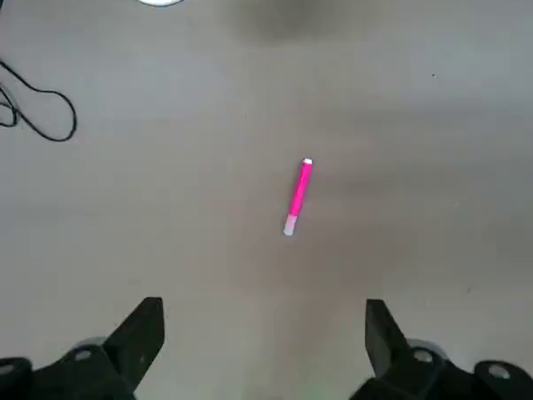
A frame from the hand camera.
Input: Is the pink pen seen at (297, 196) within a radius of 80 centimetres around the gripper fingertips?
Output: yes
